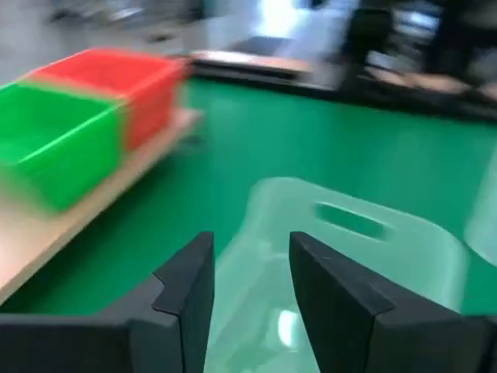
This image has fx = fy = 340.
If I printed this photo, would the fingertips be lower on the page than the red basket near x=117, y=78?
yes
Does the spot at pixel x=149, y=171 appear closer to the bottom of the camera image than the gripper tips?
no
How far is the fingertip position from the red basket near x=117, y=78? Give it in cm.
40.8 centimetres
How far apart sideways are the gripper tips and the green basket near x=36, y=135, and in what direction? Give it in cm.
21.8 centimetres to the left
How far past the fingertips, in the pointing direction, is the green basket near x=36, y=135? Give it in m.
0.282 metres
